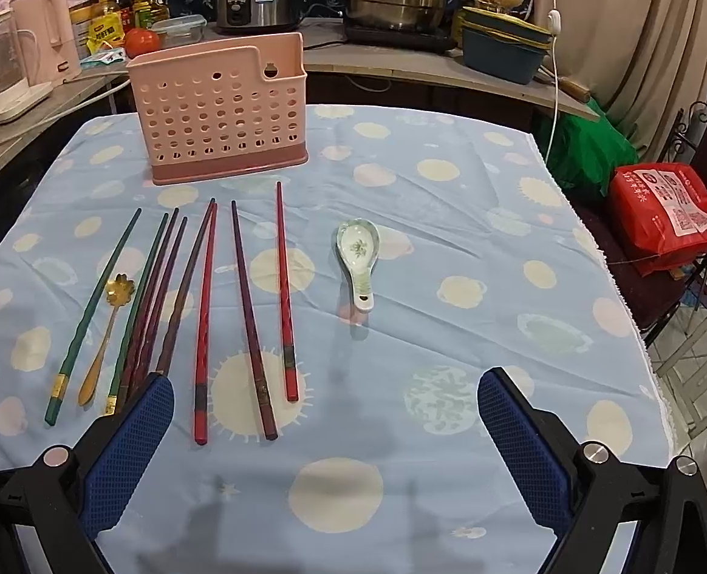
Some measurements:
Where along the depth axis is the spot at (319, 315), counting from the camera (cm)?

around 27.2cm

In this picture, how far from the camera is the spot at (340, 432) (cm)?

around 21.4cm

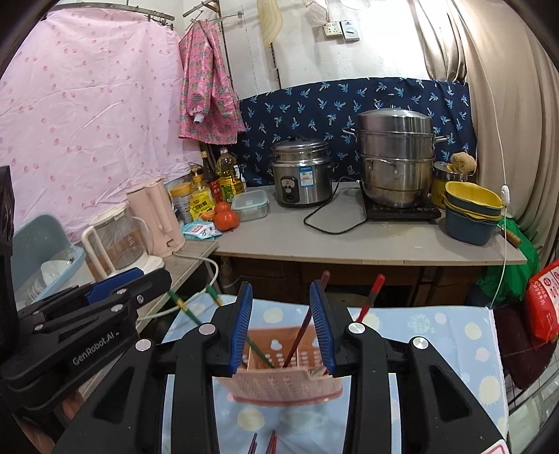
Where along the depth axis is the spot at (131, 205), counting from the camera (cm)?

around 54.1cm

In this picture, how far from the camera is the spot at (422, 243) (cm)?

around 53.9cm

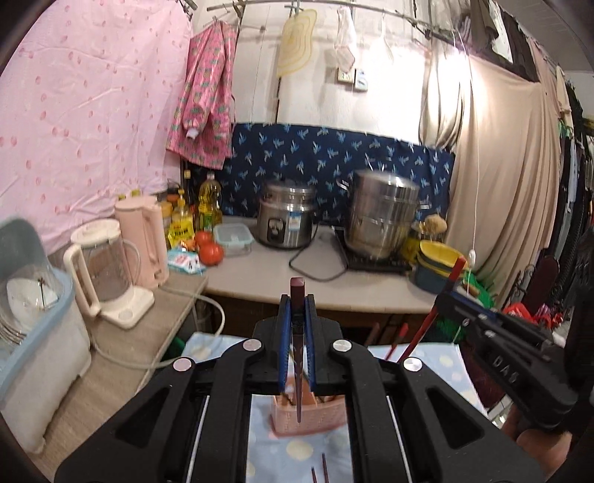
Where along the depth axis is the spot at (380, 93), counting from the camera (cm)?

around 99.4cm

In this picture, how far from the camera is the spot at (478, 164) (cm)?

around 81.5cm

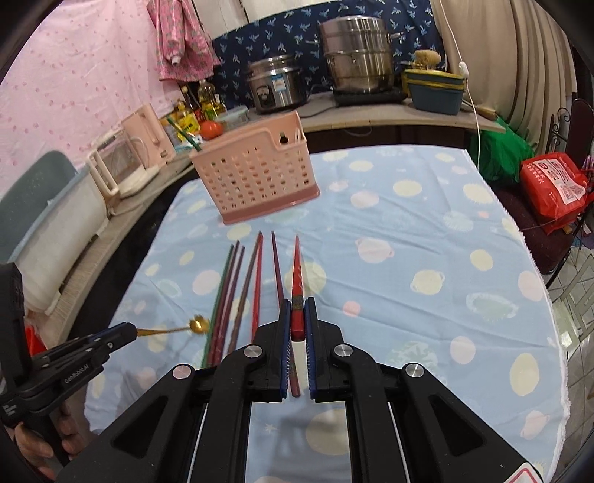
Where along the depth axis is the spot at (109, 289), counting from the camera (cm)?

around 60.9cm

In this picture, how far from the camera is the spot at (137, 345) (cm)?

around 26.2cm

